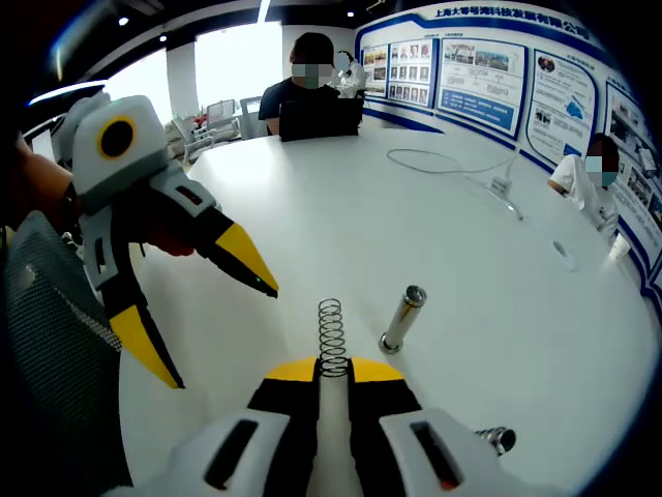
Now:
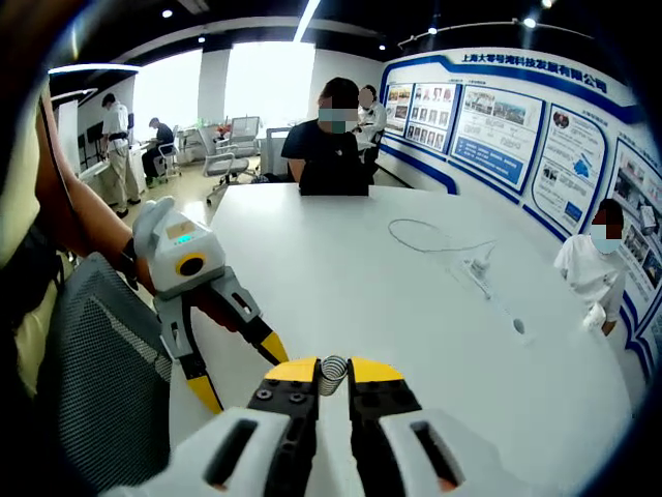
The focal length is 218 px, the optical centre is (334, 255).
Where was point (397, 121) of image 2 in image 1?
[377, 83]
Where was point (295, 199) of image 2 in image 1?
[276, 148]
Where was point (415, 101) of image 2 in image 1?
[392, 61]
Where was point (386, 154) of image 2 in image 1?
[370, 117]
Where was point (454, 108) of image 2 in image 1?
[434, 62]
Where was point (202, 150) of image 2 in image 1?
[182, 144]
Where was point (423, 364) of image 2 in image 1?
[477, 293]
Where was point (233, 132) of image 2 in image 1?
[210, 119]
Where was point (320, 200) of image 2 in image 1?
[304, 144]
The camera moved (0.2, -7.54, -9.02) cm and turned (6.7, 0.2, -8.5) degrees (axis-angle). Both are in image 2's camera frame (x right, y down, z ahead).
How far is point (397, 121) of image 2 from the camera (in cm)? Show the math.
Match in image 1: (377, 83)
Lens distortion: too large to triangulate
Depth by eye ≈ 334.7 cm
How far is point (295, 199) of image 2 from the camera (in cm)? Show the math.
Match in image 1: (276, 148)
Lens distortion: too large to triangulate
Depth by eye ≈ 61.5 cm
